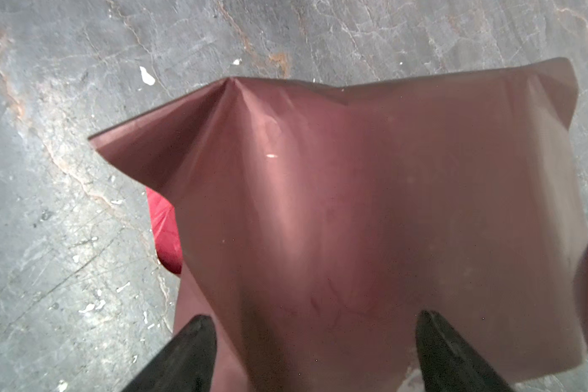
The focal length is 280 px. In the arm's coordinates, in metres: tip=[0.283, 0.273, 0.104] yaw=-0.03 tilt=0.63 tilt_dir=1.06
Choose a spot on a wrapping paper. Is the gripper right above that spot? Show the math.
Wrapping paper: at (370, 203)
Where the gripper would land: (309, 313)
Offset right in the image ≈ 0.023 m
Offset up in the image ≈ 0.038 m
Image right, in the arm's axes = (cos(yaw), sin(yaw)) = (cos(-0.03), sin(-0.03)) = (1.000, -0.030)
Image up, in the arm's axes = (-sin(yaw), cos(yaw)) = (0.030, 1.000)
Move = offset right · image right + offset up · image up = 0.023 · (1.000, -0.030) + 0.038 · (0.030, 1.000) = (0.024, 0.037) m
Target = tip + move = (0.283, 0.273) + (0.024, 0.037) = (0.307, 0.310) m
Length of the move = √(0.024² + 0.037²) = 0.044 m
Lined up (within 0.02 m)? 0.044 ≥ 0.02, so no
